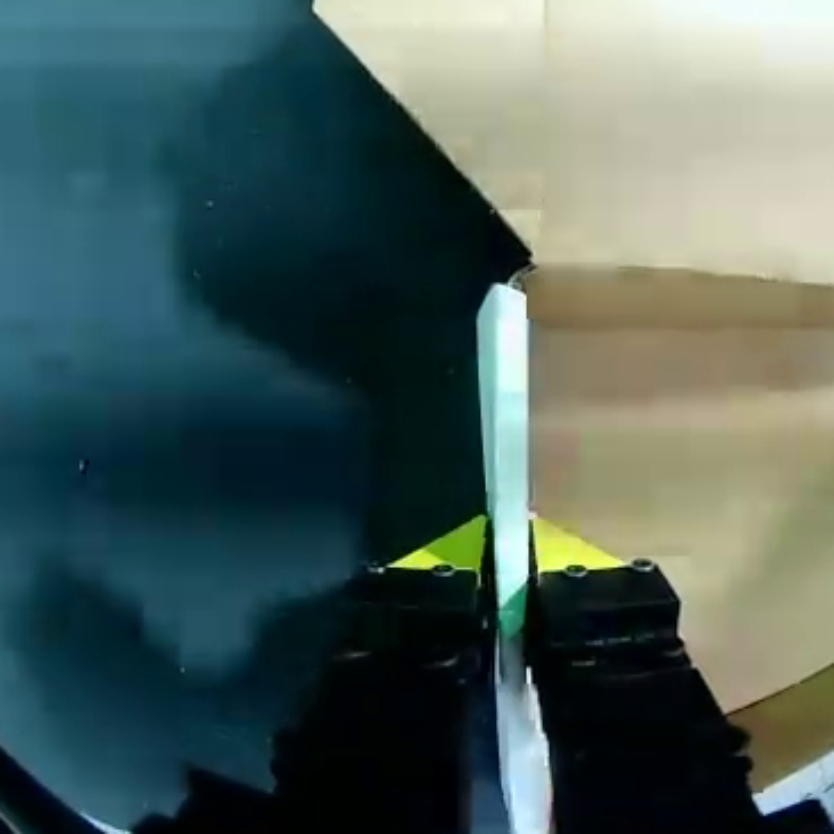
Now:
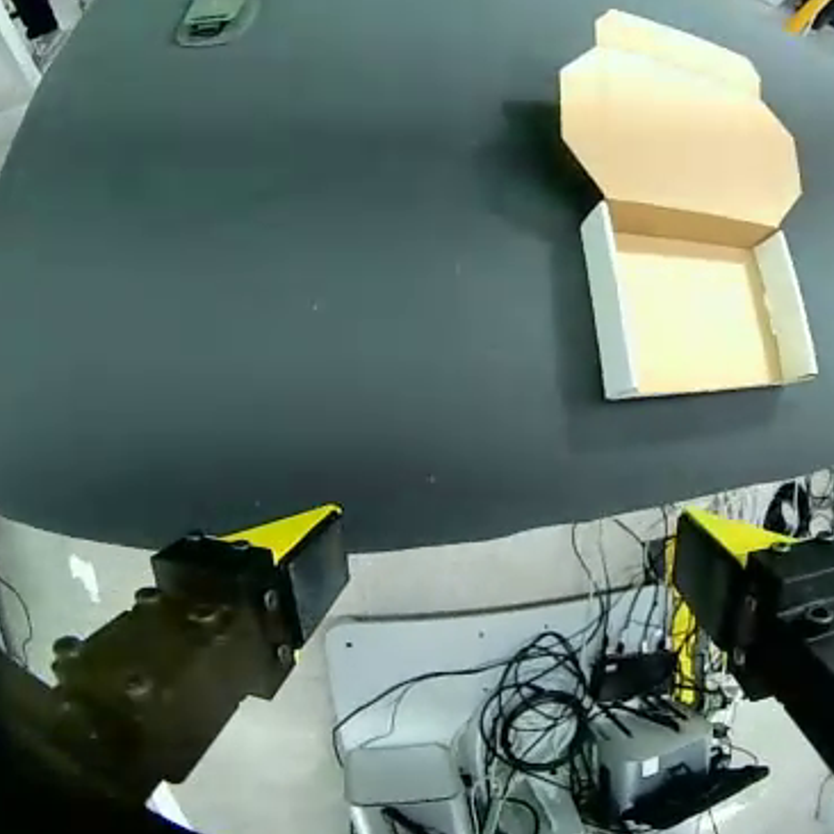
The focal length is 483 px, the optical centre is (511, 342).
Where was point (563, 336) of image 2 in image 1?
hidden
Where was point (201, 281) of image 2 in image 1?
out of view
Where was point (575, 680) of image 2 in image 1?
hidden
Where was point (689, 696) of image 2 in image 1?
hidden
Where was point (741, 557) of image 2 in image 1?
on the gripper
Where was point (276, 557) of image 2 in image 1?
on the gripper
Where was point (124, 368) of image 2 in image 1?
out of view
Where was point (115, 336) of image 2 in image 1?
out of view
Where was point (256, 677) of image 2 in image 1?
on the gripper
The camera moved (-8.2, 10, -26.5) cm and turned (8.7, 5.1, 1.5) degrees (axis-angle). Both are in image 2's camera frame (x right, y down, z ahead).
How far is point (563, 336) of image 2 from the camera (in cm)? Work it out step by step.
In image 1: hidden, so can't triangulate
Estimated depth ≈ 34.6 cm
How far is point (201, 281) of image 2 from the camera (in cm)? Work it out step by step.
In image 1: out of view, so can't triangulate
Estimated depth ≈ 28.1 cm
